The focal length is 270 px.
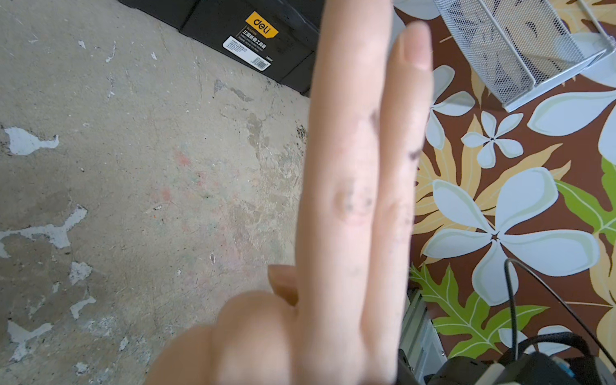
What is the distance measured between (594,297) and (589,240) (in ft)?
0.31

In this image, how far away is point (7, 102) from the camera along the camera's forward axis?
18.9 centimetres

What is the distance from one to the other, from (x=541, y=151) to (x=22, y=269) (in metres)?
0.71

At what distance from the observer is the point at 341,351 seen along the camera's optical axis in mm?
61

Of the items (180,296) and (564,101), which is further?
(564,101)

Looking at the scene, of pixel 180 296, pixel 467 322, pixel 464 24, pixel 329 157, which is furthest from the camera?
pixel 467 322

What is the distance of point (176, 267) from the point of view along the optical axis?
243 millimetres

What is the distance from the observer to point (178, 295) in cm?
23.5

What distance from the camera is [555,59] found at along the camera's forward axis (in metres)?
0.50

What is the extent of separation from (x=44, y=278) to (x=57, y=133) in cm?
10.7

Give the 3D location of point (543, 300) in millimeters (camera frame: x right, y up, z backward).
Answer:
(442, -192, -547)

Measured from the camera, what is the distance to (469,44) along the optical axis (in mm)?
548

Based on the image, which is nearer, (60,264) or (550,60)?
(60,264)

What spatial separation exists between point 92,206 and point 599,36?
71.4 cm

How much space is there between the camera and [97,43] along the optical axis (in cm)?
26.0

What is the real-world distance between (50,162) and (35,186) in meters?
0.02

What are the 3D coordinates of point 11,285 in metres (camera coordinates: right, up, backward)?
(-0.188, -0.055, -0.157)

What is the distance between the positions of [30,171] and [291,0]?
0.33 meters

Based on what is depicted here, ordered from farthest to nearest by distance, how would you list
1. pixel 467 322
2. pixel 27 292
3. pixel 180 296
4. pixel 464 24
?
pixel 467 322 → pixel 464 24 → pixel 180 296 → pixel 27 292

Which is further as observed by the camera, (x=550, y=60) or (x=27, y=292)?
(x=550, y=60)

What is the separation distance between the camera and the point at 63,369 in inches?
6.37

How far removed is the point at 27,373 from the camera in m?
0.15

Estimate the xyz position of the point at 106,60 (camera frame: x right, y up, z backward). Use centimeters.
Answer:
(-19.9, 12.2, -26.2)
